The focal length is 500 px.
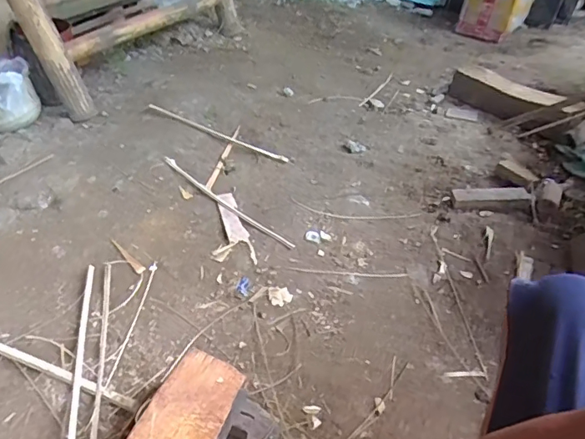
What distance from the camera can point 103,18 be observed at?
200.7 cm

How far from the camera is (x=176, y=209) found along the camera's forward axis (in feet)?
4.05

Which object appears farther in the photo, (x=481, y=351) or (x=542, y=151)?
(x=542, y=151)

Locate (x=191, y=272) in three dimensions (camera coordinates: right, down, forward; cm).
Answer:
(-21.6, 11.3, 107.4)

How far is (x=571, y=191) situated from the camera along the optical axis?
4.562 feet

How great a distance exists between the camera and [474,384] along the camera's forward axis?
0.90 meters

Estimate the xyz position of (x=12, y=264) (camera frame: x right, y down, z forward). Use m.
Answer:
(-0.605, 0.098, 1.070)

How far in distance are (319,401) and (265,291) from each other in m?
0.25

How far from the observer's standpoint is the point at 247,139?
1535 millimetres

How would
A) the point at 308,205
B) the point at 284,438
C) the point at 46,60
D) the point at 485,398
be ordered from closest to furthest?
the point at 284,438 < the point at 485,398 < the point at 308,205 < the point at 46,60

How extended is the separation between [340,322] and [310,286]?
0.10 m

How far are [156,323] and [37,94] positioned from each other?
37.54 inches

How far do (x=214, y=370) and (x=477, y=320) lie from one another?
573 millimetres

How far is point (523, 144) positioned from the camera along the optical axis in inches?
65.67

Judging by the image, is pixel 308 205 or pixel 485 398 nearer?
pixel 485 398

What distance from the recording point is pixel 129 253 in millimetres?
1106

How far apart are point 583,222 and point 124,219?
44.72 inches

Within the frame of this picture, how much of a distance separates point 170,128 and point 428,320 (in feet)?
3.05

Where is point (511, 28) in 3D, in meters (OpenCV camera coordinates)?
(1.074, -0.938, 2.479)

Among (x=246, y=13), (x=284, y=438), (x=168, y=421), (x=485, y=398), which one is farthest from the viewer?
(x=246, y=13)

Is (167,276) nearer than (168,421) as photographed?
No

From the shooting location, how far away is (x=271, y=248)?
112.6 cm

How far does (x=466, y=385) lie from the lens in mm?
904
